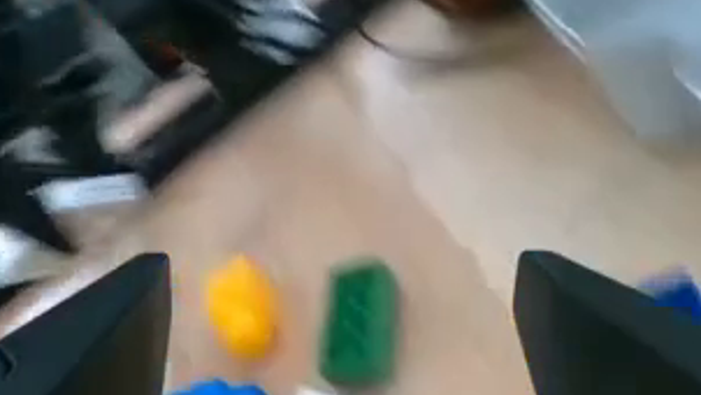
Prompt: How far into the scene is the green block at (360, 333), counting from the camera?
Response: It's about 37.9 centimeters away.

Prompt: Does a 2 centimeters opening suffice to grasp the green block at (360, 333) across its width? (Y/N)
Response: N

